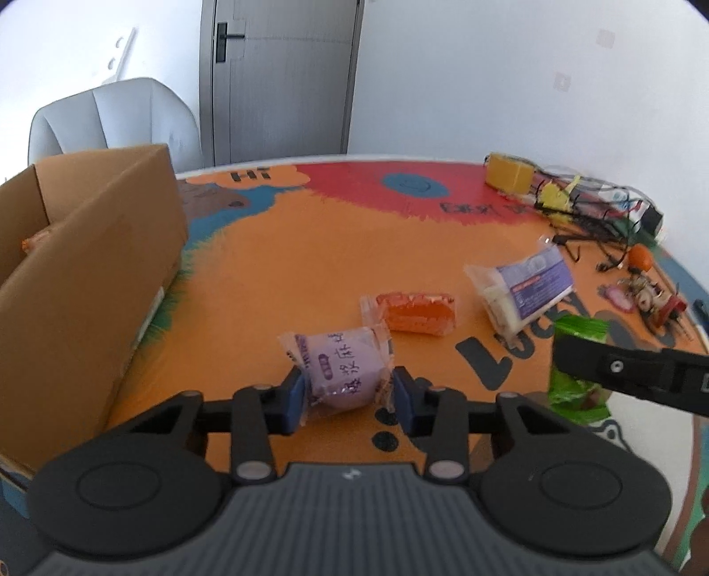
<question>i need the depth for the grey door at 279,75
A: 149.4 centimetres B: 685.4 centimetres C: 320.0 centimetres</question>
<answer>A</answer>
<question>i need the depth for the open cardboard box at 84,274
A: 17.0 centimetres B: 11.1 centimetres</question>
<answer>B</answer>
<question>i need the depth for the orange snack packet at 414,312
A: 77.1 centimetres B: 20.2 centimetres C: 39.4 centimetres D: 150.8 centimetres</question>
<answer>B</answer>
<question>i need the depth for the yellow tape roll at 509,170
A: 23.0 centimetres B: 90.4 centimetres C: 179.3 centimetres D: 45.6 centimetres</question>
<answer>D</answer>
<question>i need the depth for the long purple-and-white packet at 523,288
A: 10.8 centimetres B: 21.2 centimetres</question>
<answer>B</answer>
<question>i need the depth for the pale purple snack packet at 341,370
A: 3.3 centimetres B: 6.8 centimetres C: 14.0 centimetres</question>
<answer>C</answer>
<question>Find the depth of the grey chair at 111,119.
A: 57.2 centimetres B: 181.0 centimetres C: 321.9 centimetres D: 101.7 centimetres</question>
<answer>A</answer>
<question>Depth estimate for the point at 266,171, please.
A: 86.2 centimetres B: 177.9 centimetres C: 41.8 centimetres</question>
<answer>C</answer>
